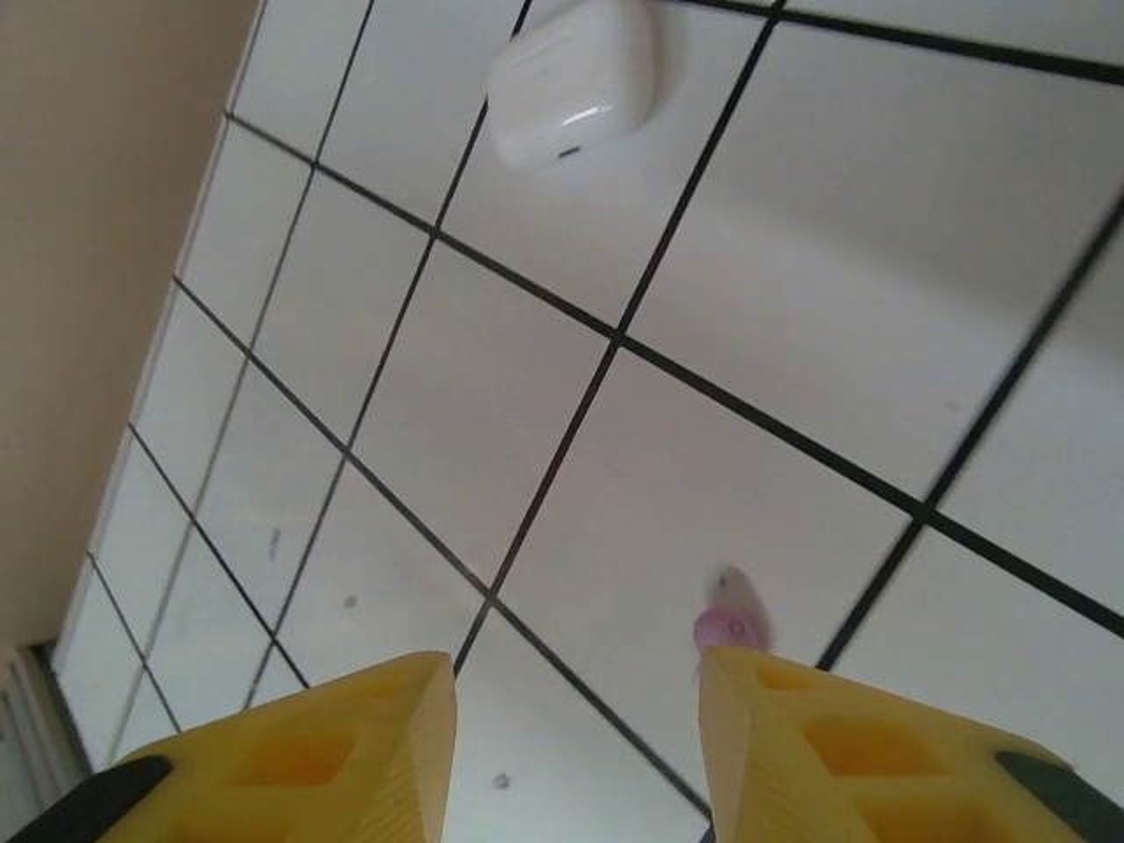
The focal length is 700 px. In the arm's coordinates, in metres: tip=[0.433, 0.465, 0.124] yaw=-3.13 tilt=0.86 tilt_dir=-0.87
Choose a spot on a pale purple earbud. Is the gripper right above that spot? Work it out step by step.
Pale purple earbud: at (724, 622)
Where the gripper would land: (818, 614)
Gap right in the image ≈ -0.023 m
Gap up in the image ≈ -0.003 m
Image right, in the arm's axes = (cos(yaw), sin(yaw)) = (cos(-3.13), sin(-3.13)) = (-1.000, -0.012)
Image up, in the arm's axes = (-sin(yaw), cos(yaw)) = (0.012, -1.000)
Move = gap right · image right + gap up · image up = -0.023 · (-1.000, -0.012) + (-0.003) · (0.012, -1.000) = (0.023, 0.003) m
New position = tip + move = (0.433, 0.465) + (0.023, 0.003) = (0.456, 0.468) m
Length of the move = √(0.023² + 0.003²) = 0.023 m
Lined up (within 0.02 m)? 0.023 ≥ 0.02, so no
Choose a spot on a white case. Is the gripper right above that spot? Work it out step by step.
White case: at (571, 79)
Where the gripper would land: (818, 614)
Gap right in the image ≈ -0.053 m
Gap up in the image ≈ 0.159 m
Image right, in the arm's axes = (cos(yaw), sin(yaw)) = (cos(-3.13), sin(-3.13)) = (-1.000, -0.012)
Image up, in the arm's axes = (-sin(yaw), cos(yaw)) = (0.012, -1.000)
Move = gap right · image right + gap up · image up = -0.053 · (-1.000, -0.012) + 0.159 · (0.012, -1.000) = (0.055, -0.158) m
New position = tip + move = (0.433, 0.465) + (0.055, -0.158) = (0.488, 0.307) m
Length of the move = √(0.055² + (-0.158)²) = 0.167 m
Lined up (within 0.02 m)? 0.167 ≥ 0.02, so no
